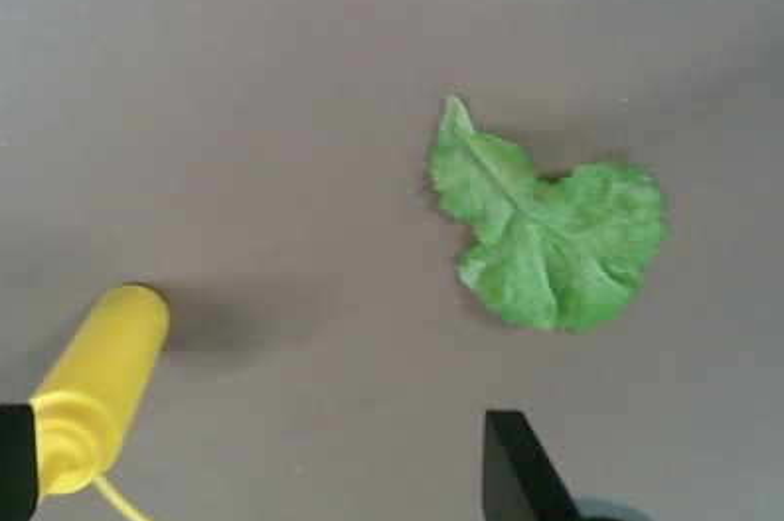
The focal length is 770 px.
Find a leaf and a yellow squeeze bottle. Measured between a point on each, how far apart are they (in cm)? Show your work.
Leaf: at (563, 249), depth: about 46.0 cm
Yellow squeeze bottle: at (85, 401), depth: about 34.1 cm
Offset across the image: about 25.8 cm
Depth offset = 46.0 - 34.1 = 11.9 cm
Total distance = sqrt(offset across the image^2 + depth offset^2) = sqrt(25.8^2 + 11.9^2) = 28.4 cm
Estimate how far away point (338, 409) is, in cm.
49.3
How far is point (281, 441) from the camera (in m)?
0.50
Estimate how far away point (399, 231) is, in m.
0.47
